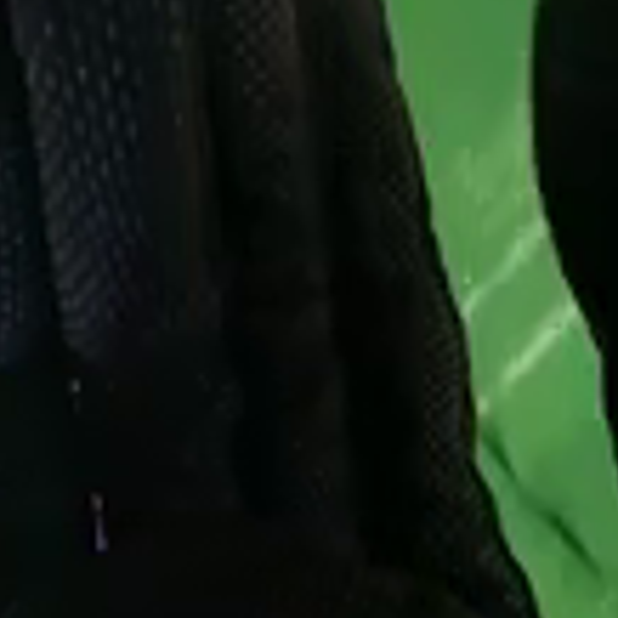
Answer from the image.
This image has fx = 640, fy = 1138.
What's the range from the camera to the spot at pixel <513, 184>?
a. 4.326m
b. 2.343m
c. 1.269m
c.

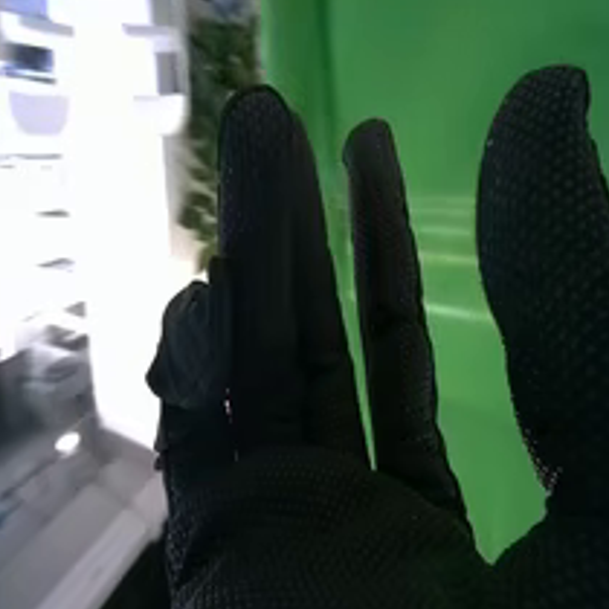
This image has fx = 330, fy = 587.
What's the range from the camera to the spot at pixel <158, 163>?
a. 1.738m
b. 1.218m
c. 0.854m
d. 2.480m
d.

